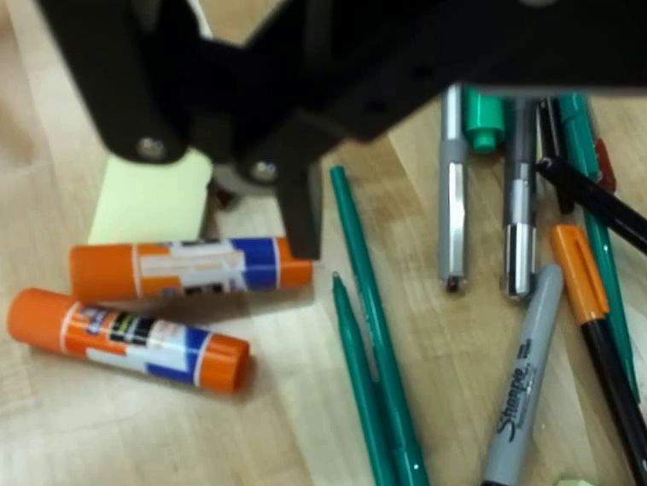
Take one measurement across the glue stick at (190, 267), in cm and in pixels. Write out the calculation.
Physical span ≈ 1.7 cm
Edges: (189, 241), (192, 293)
Span in pixels = √((192 − 189)² + (293 − 241)²) = 52 px
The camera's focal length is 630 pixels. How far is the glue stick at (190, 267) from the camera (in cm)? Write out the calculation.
Distance from the camera = focal length × physical span / span in pixels = 630 × 1.7 / 52 = 20.6 cm
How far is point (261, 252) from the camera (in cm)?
21.1
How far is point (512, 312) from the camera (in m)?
0.228
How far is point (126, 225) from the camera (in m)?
0.221
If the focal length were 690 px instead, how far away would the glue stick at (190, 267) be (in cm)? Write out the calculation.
Distance from the camera = focal length × physical span / span in pixels = 690 × 1.7 / 52 = 22.6 cm
